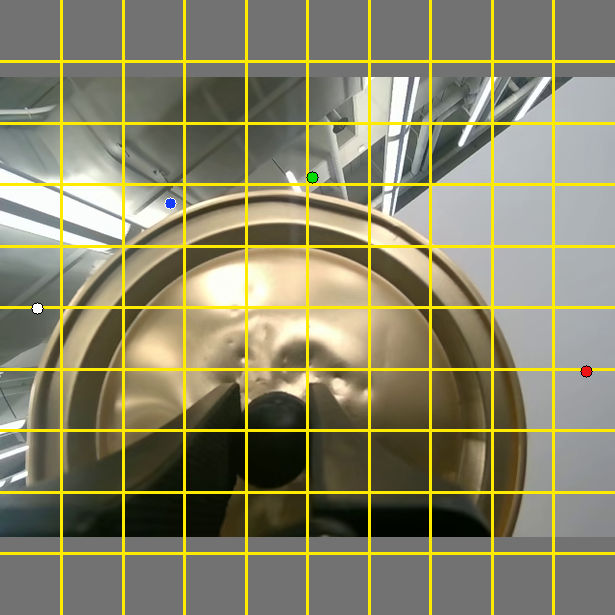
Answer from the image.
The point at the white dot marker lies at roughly 2.54 m from the camera.
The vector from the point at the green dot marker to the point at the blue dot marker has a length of 1.23 m.
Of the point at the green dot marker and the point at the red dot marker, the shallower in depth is the point at the red dot marker.
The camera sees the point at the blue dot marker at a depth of 2.33 m.
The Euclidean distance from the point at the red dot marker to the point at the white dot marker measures 3.05 m.
